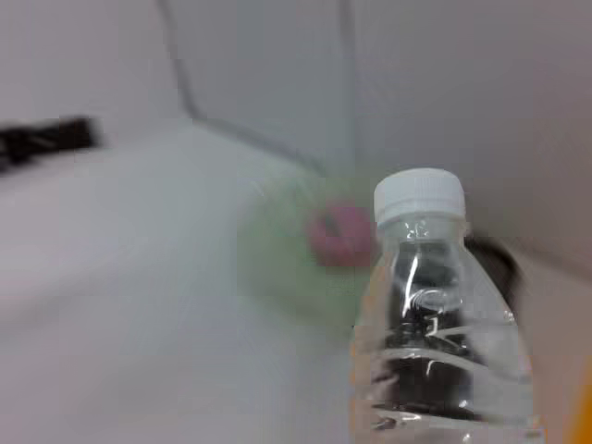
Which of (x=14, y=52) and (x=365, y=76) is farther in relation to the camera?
(x=14, y=52)

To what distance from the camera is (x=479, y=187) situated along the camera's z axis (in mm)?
559

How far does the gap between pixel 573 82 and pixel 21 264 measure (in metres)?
0.544

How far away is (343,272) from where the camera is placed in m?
0.513

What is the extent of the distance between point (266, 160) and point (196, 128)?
0.175 metres

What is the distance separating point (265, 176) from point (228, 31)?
0.696 ft

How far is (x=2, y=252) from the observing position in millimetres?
610

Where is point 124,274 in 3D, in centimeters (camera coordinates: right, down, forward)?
(-17.4, 5.0, 55.2)

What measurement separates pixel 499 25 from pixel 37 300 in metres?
0.478

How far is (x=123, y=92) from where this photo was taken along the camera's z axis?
35.74 inches

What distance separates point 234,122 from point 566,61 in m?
0.511

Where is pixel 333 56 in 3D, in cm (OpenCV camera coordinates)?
(3.4, -18.4, 62.0)

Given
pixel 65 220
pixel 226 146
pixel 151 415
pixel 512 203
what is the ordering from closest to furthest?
pixel 151 415 < pixel 512 203 < pixel 65 220 < pixel 226 146

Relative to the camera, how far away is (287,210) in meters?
0.612

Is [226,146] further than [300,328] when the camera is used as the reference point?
Yes

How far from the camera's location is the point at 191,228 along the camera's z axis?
0.609 metres

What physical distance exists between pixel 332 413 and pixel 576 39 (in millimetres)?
329

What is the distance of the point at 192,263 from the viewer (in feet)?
1.818

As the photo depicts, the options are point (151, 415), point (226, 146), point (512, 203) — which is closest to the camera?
point (151, 415)

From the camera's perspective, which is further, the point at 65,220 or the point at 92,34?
the point at 92,34

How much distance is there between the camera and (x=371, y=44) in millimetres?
572

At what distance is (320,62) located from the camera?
2.099 ft

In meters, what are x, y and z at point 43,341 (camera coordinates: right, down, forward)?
(-0.221, 0.101, 0.483)
